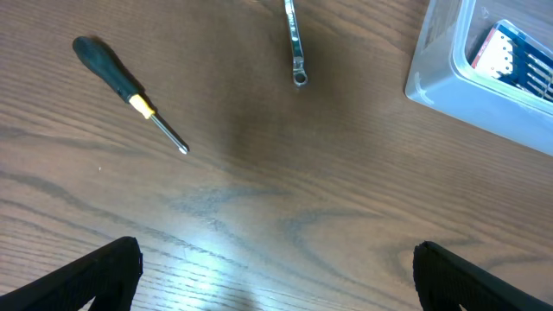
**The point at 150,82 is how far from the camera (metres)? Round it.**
0.28 m.

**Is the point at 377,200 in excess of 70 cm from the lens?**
No.

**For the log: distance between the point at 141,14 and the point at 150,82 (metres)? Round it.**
0.07 m.

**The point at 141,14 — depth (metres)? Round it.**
0.29 m.

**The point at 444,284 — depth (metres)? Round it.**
0.08 m.

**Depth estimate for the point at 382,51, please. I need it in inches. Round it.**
12 in.

